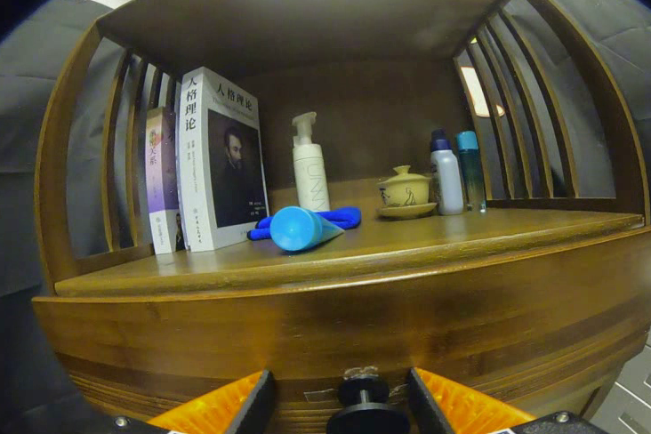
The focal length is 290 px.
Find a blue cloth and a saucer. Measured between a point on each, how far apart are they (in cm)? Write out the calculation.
Blue cloth: at (345, 216), depth ≈ 35.9 cm
Saucer: at (413, 210), depth ≈ 38.2 cm
Gap across the image ≈ 9.3 cm
Depth gap = 38.2 - 35.9 = 2.3 cm
Total distance = sqrt(gap across the image^2 + depth gap^2) = sqrt(9.3^2 + 2.3^2) = 9.6 cm
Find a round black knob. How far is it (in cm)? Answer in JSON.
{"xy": [369, 425], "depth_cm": 11.1}
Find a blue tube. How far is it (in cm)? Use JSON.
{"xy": [301, 229], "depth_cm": 19.4}
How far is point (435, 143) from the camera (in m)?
0.38
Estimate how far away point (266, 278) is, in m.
0.16
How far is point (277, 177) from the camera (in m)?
0.50
